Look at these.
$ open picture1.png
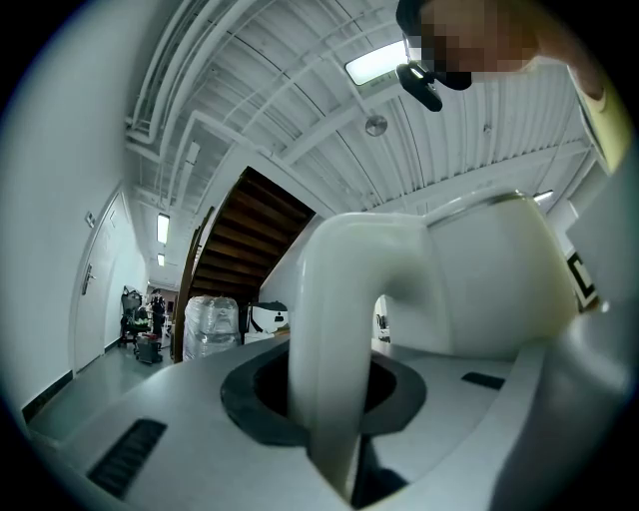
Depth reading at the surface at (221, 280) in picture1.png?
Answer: Close to 254 centimetres.
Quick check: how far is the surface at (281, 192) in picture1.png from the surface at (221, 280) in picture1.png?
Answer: My estimate is 197 centimetres.
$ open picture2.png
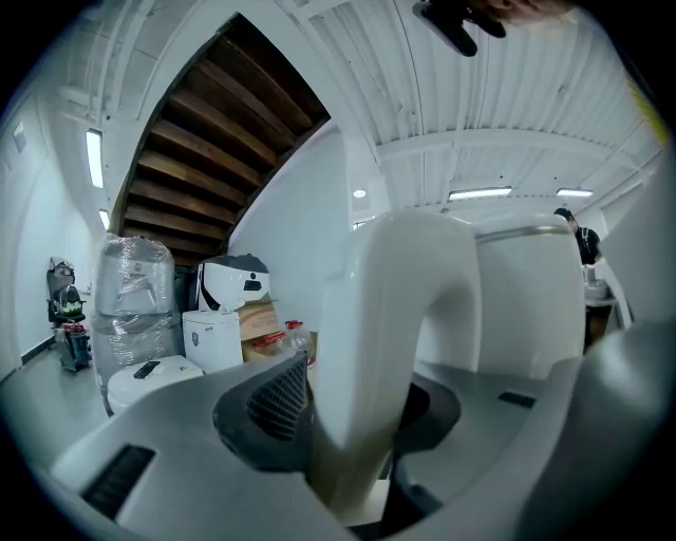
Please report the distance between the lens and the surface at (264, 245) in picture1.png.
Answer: 243 centimetres, roughly.
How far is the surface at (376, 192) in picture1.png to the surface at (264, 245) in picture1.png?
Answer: Just about 203 centimetres.
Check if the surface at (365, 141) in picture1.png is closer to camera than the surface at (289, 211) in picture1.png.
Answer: yes
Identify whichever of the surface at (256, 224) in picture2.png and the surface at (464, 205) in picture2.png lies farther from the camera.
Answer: the surface at (464, 205) in picture2.png
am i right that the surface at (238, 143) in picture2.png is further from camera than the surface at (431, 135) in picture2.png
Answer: no
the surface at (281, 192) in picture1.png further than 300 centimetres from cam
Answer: no
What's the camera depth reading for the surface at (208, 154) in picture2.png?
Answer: I'd say 98 centimetres.
